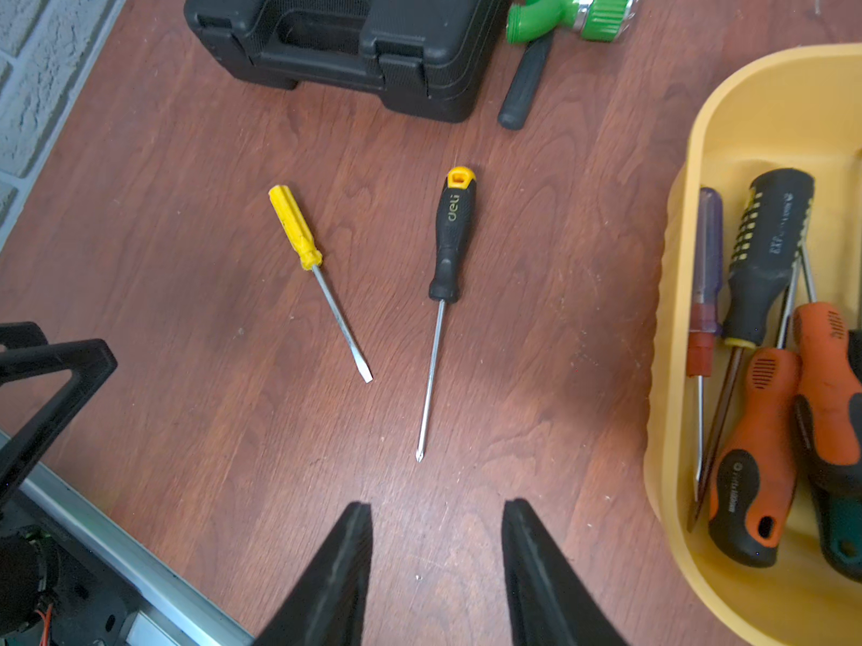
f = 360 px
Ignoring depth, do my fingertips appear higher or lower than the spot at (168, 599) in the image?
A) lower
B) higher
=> B
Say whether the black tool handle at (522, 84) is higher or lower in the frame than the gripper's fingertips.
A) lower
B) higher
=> B
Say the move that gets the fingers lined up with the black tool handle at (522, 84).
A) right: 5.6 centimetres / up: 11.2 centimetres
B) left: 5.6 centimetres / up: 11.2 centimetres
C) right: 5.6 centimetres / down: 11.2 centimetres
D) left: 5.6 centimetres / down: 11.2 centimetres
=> A
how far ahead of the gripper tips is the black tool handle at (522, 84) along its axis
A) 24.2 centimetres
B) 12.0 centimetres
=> A
